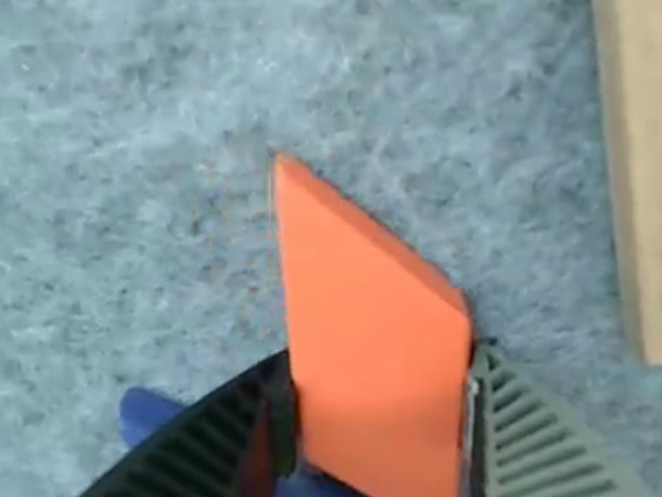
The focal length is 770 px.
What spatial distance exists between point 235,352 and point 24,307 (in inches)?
1.21

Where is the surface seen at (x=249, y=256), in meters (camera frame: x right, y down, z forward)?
(-0.011, 0.001, 0.107)

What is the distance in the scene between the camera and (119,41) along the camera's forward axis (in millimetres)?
91

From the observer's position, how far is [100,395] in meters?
0.12

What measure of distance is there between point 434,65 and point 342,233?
0.02 metres

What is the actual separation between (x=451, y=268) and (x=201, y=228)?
3.5 cm

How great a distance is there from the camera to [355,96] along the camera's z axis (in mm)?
95

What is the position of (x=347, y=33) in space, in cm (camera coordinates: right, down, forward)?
(0.2, -2.5, 9.0)

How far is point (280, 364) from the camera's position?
0.368 feet

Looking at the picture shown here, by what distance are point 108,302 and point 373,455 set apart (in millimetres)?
45

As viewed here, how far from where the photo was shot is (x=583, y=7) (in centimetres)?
8.9

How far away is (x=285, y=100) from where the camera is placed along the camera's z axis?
0.311ft

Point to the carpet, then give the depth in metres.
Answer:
[50,108], 0.095 metres

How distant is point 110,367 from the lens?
11.8cm

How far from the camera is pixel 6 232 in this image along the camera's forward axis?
0.10 m
